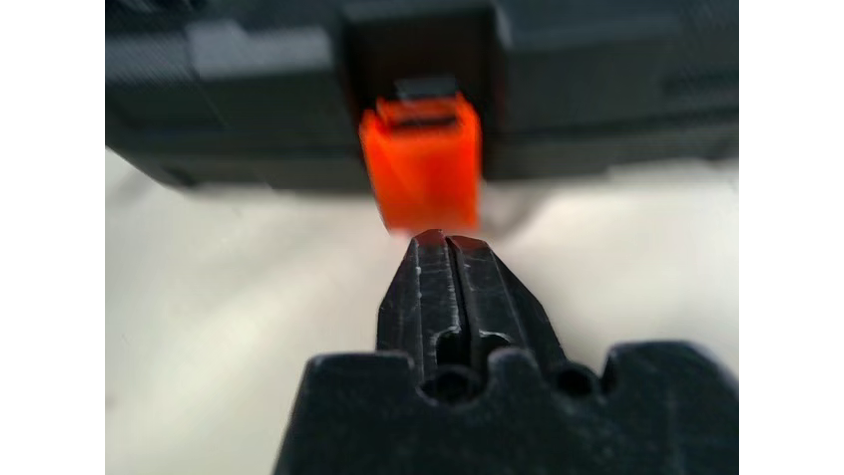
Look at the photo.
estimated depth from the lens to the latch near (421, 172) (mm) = 97
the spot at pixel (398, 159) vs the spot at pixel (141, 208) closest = spot at pixel (398, 159)
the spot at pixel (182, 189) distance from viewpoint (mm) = 144
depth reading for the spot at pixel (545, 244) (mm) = 120
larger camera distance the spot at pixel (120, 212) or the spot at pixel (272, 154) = spot at pixel (120, 212)
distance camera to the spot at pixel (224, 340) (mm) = 116
